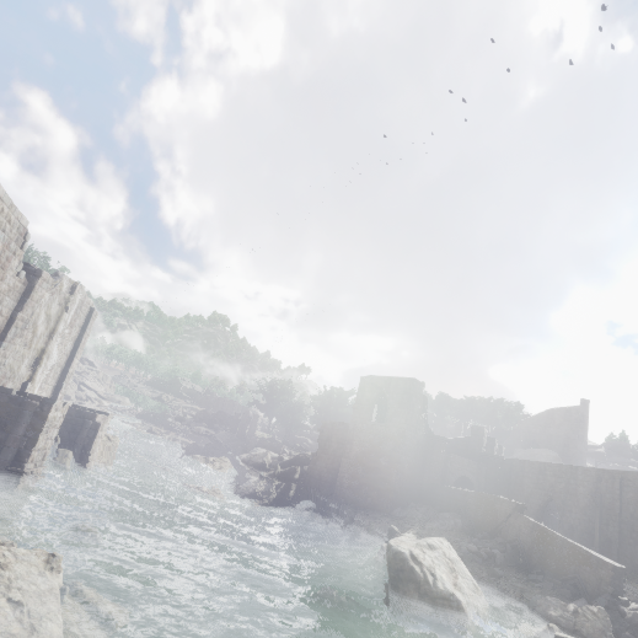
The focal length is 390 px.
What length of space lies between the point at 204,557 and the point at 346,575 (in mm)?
7464

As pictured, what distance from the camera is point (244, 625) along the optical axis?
481 inches

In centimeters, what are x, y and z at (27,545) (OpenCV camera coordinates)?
(-884, 699, 1199)

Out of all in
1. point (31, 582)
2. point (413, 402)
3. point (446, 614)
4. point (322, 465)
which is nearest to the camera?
point (31, 582)

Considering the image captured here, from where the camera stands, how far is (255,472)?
132 feet

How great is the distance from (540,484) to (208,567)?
28398 millimetres

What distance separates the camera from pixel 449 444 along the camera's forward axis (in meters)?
39.3

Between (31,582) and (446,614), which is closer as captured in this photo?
(31,582)

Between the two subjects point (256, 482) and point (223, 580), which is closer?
point (223, 580)

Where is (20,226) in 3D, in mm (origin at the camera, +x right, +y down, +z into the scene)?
(-12262, -3645, 17305)

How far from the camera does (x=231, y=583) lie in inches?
598

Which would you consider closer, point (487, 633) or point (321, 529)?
point (487, 633)

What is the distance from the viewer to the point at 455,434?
69004 millimetres

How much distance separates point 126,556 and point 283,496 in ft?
68.1

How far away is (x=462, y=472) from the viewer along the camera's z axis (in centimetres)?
3410

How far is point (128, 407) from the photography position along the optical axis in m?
73.7

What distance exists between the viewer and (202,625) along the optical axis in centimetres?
1139

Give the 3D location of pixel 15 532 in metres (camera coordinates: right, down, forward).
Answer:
(-9.57, 6.87, 12.51)

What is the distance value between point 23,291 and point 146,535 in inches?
491

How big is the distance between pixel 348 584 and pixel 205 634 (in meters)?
9.69

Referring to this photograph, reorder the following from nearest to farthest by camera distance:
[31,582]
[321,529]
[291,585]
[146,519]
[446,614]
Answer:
[31,582]
[446,614]
[291,585]
[146,519]
[321,529]

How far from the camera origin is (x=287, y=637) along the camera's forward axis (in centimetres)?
1227

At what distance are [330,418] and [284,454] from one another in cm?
2088
